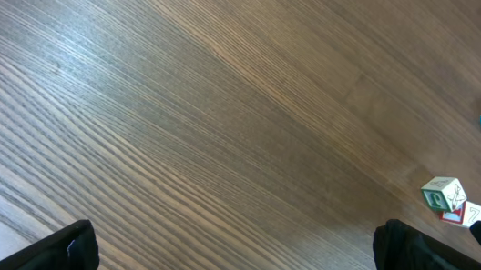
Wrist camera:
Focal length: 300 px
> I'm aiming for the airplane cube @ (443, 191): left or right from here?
Should be right.
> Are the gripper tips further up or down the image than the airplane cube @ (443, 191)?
In the image, the gripper tips appear further down.
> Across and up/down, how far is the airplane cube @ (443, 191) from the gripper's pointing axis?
Go 9.4 in to the right and 5.6 in down.
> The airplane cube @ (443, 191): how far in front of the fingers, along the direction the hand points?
Looks like 8.2 in.
